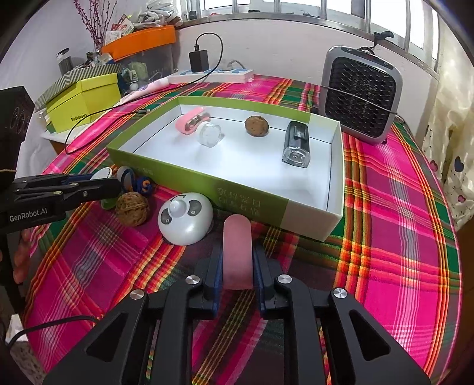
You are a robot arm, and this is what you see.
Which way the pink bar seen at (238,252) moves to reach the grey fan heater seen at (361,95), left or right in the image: right.
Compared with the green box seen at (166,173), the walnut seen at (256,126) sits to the right in the photo.
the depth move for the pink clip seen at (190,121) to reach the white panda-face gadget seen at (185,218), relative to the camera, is closer
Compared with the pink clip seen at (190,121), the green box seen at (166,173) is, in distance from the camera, closer.
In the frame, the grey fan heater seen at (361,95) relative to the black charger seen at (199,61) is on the right.
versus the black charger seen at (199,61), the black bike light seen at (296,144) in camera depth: closer
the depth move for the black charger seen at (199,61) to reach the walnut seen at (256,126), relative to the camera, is closer
